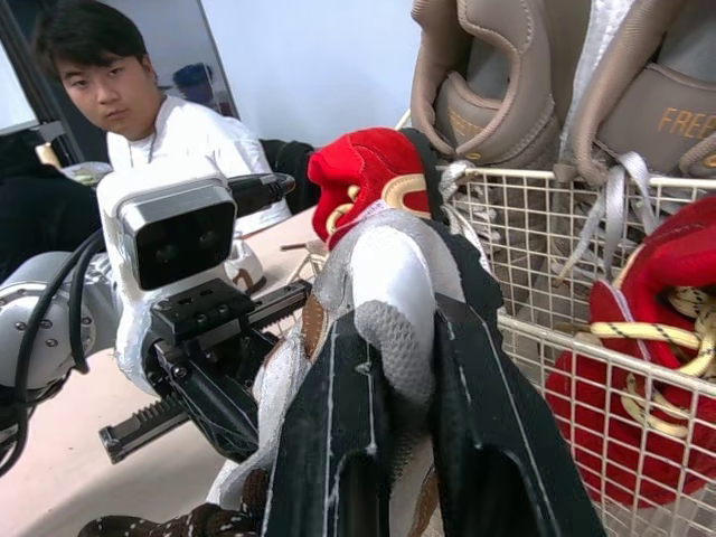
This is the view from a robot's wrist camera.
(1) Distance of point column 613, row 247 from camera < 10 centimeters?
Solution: no
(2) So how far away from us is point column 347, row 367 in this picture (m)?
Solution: 0.065 meters
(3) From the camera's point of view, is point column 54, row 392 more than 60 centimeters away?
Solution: no
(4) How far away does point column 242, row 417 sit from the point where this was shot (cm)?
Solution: 14.9 centimeters
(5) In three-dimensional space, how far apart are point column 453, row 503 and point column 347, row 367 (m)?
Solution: 0.024 meters
